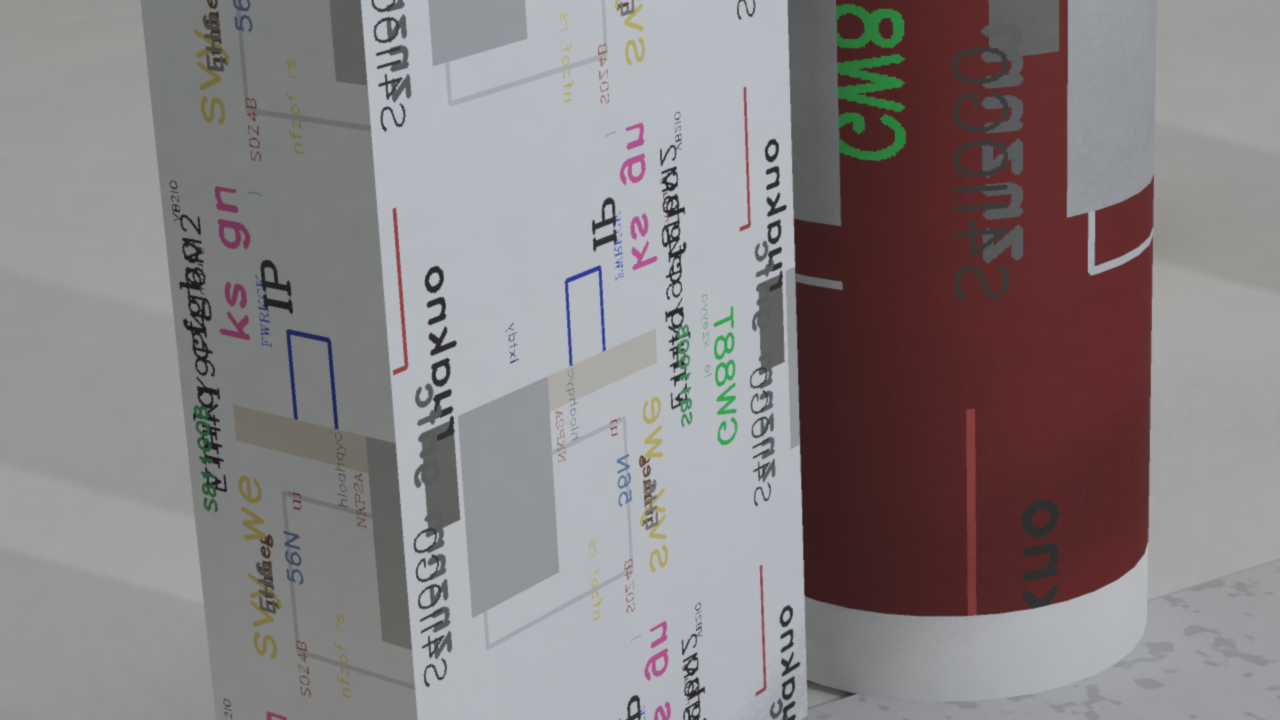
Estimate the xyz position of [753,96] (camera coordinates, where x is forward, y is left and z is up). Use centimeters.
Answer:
(37.5, -1.6, 3.7)

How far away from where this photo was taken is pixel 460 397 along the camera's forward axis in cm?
33.4

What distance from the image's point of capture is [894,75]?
0.404 m

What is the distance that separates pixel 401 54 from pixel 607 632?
0.092 meters

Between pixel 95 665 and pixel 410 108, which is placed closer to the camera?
pixel 410 108

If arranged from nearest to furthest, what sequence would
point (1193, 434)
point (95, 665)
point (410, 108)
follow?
point (410, 108), point (95, 665), point (1193, 434)

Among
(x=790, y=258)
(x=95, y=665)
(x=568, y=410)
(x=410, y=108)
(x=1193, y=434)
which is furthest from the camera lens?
(x=1193, y=434)

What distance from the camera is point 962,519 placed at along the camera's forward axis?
425mm

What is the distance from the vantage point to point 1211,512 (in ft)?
1.674

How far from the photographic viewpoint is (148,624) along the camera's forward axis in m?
0.483

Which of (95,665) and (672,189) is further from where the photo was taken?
(95,665)

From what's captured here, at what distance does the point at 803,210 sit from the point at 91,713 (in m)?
0.146

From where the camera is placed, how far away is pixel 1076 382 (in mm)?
423

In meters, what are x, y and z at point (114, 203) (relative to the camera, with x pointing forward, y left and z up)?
(0.769, 0.150, 0.045)

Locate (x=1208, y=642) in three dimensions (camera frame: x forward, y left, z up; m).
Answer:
(0.452, -0.096, -0.047)

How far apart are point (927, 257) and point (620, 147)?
0.077 m

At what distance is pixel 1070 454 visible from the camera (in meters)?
0.427

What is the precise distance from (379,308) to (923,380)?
0.123 m

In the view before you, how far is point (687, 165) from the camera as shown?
0.365 metres

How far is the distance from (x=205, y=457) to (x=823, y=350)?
11.4cm

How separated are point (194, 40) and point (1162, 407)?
294 mm

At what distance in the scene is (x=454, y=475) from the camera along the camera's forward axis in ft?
1.102
